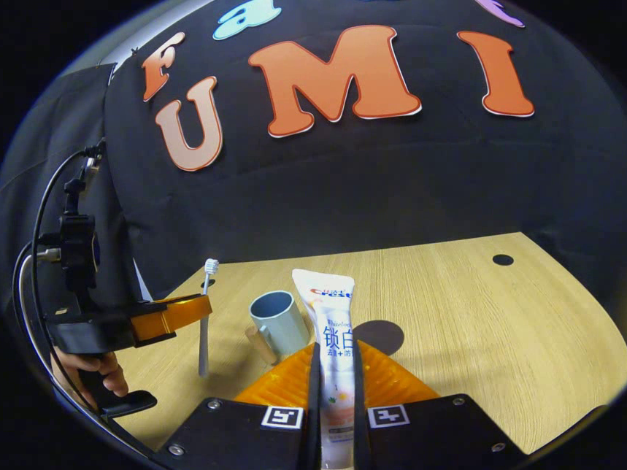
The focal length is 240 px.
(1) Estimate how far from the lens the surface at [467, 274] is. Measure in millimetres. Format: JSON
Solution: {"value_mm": 395}
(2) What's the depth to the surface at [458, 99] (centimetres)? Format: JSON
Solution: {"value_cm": 34}
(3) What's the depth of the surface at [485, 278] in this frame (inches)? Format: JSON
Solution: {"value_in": 14}
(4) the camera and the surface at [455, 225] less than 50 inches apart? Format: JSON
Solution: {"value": true}
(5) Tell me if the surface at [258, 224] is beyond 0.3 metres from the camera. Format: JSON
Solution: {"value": true}
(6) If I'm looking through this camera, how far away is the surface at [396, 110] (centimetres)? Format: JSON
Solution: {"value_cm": 40}
